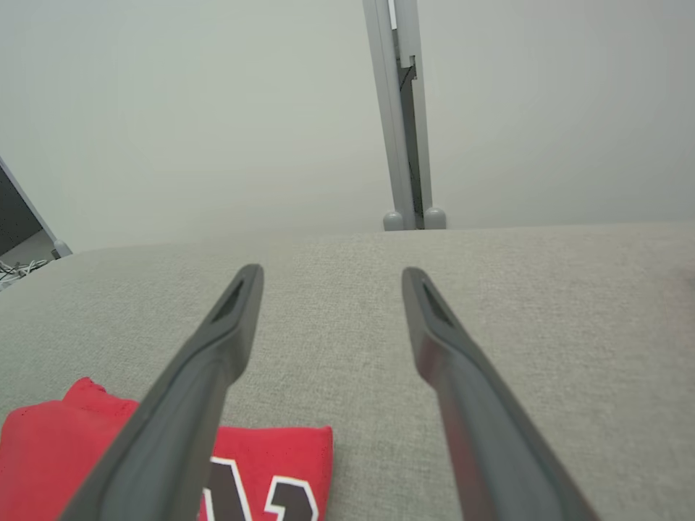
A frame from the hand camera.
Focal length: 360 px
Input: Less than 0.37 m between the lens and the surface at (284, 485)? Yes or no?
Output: yes
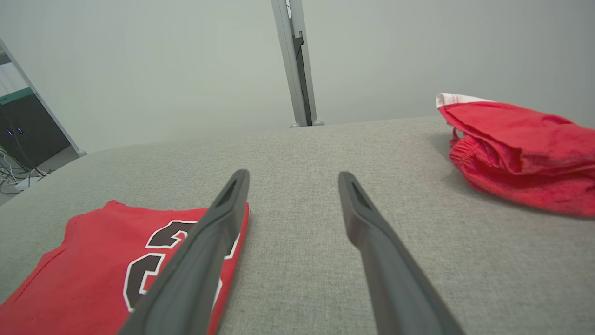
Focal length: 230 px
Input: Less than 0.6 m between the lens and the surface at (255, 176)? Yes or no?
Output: yes
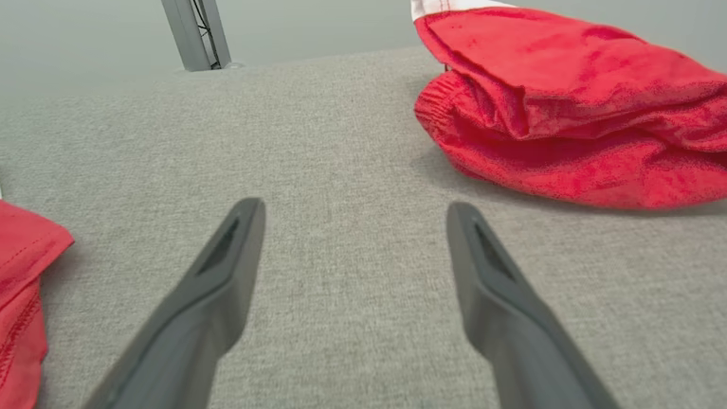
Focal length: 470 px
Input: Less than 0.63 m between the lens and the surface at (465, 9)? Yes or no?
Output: yes
